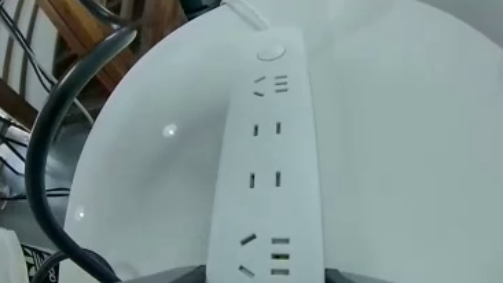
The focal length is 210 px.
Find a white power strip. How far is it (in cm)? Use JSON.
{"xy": [265, 269], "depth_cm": 8.4}
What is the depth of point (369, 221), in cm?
11.8
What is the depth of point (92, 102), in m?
1.426
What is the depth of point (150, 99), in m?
0.197
